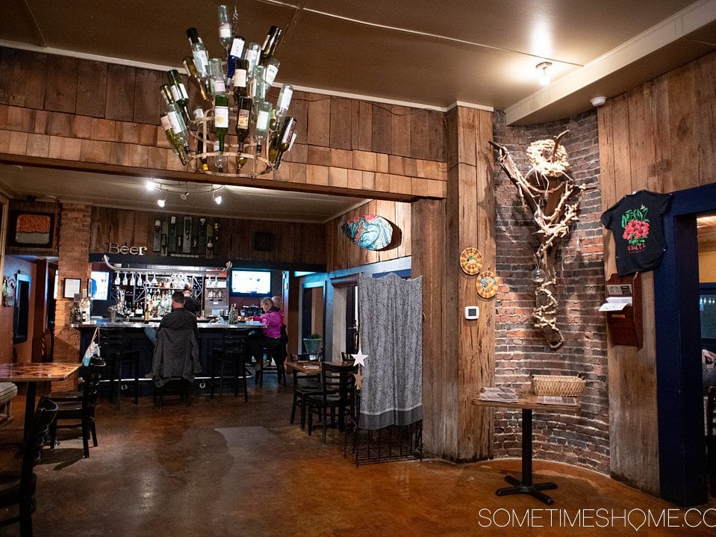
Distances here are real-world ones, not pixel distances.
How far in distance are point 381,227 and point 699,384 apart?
4.37 metres

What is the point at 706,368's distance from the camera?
18.8 ft

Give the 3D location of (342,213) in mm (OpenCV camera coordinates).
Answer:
(-312, -1092, 9722)

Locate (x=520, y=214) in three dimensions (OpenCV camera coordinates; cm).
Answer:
(173, -58, 531)

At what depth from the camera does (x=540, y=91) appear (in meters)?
4.94

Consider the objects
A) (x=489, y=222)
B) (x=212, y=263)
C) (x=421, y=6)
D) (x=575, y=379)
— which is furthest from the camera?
(x=212, y=263)

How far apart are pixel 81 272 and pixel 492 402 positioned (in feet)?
25.1

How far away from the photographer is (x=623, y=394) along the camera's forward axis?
14.5 feet

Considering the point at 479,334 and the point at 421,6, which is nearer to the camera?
the point at 421,6

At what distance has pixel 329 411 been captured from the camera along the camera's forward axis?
23.7 ft

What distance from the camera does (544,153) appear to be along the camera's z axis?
4.96m

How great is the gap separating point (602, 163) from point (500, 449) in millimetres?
3009

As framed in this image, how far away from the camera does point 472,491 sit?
4.14 meters

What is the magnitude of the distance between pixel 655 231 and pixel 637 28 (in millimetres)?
1611

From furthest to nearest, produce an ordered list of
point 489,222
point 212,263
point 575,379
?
point 212,263
point 489,222
point 575,379

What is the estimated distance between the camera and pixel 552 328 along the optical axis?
498cm

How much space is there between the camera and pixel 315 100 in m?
4.80

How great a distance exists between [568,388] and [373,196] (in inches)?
102

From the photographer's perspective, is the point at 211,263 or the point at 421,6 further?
the point at 211,263

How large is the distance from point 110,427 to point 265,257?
16.6 ft

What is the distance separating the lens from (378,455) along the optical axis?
506 cm

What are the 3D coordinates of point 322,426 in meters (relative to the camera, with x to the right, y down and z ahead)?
(-0.42, 1.87, 5.81)

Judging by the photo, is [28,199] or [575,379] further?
[28,199]
